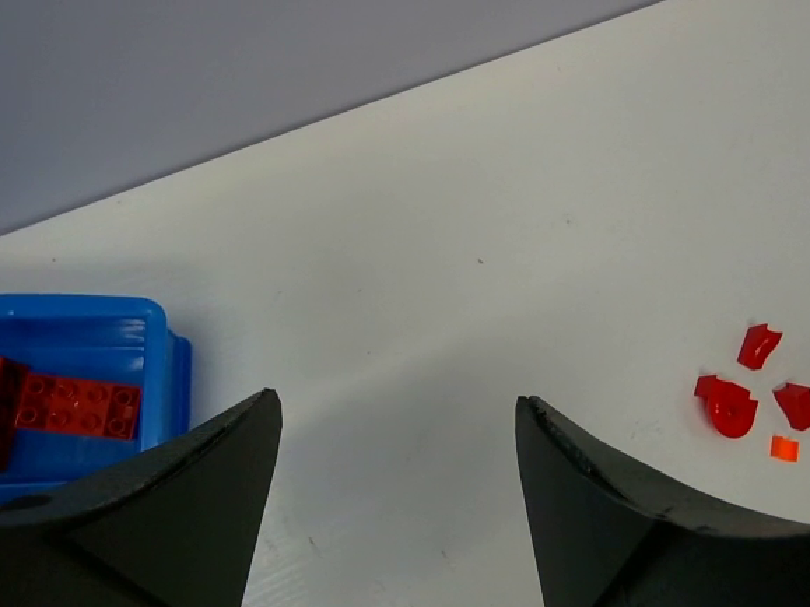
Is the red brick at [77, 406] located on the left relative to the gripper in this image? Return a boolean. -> true
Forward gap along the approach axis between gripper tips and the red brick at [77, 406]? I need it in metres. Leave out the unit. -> 0.086
